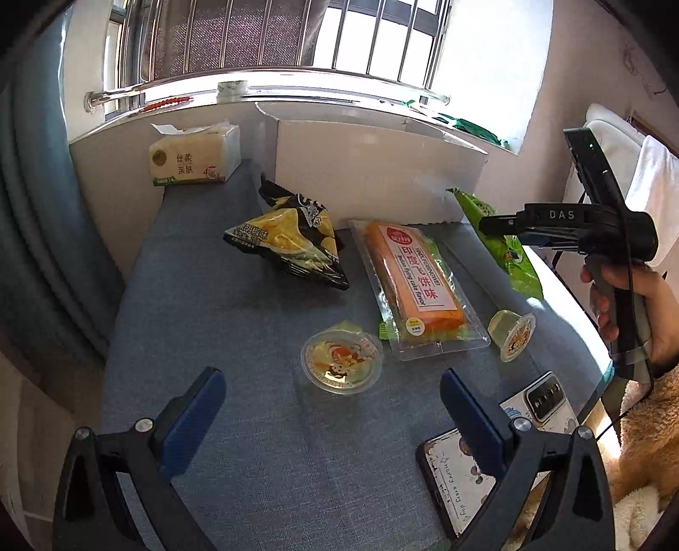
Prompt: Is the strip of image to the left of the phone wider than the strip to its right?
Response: yes

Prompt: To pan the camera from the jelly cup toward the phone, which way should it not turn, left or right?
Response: left

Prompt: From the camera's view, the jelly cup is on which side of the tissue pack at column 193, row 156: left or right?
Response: right

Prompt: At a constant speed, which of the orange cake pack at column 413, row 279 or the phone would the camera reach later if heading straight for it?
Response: the orange cake pack

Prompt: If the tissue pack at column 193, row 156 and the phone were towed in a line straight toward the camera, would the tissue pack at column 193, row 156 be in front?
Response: no

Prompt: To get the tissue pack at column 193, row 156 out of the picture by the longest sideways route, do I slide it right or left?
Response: right

